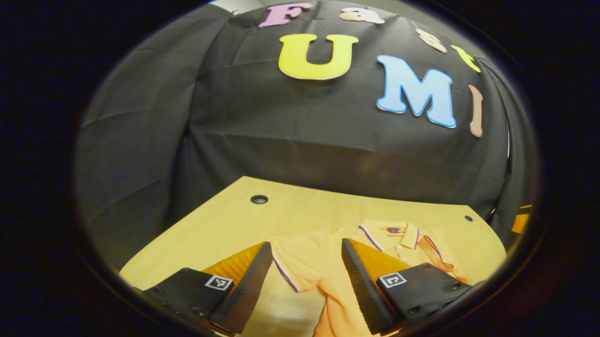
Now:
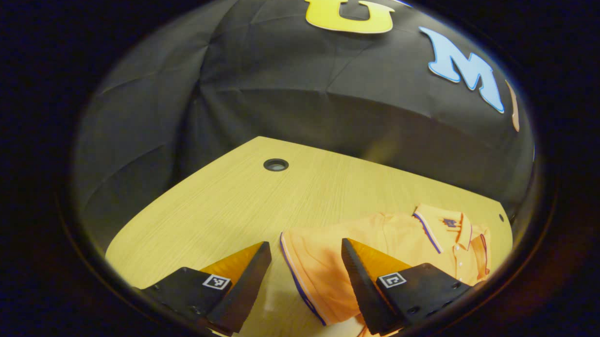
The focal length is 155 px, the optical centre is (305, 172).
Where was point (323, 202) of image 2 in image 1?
[293, 223]
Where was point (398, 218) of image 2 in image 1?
[344, 229]
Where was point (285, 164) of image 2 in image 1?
[266, 199]
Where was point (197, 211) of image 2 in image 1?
[211, 232]
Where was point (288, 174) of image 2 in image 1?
[268, 206]
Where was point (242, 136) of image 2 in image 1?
[230, 177]
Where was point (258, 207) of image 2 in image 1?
[251, 228]
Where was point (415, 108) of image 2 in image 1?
[364, 145]
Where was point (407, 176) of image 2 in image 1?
[362, 199]
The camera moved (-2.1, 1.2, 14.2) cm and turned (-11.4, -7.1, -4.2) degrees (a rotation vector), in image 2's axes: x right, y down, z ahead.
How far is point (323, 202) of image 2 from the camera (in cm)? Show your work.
Same point in image 1: (293, 223)
Lens distortion: too large to triangulate
Estimated depth ≈ 24.4 cm
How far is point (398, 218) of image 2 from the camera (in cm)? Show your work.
Same point in image 1: (344, 229)
Lens distortion: too large to triangulate
Estimated depth ≈ 21.3 cm
